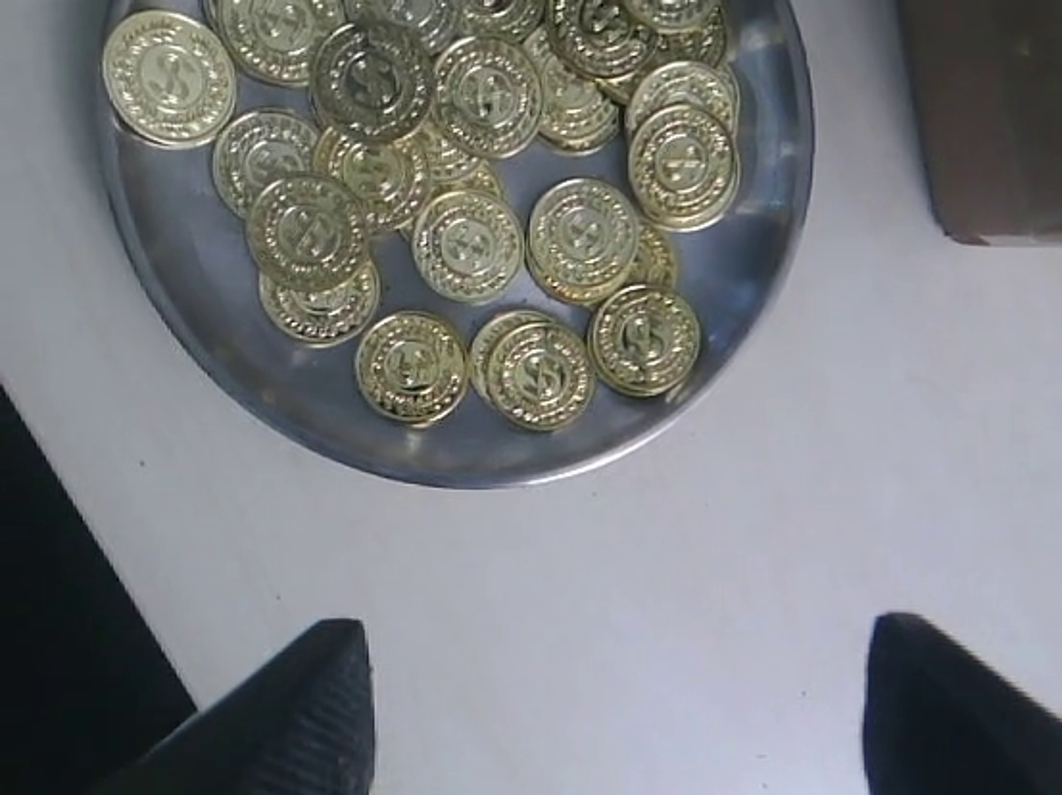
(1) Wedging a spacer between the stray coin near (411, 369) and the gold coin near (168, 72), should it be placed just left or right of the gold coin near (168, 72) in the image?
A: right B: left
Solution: A
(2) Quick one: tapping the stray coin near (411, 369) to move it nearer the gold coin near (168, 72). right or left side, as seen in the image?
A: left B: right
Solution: B
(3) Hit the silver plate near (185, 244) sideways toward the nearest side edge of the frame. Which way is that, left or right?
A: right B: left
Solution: B
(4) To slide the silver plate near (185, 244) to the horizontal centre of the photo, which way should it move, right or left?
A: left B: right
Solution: B
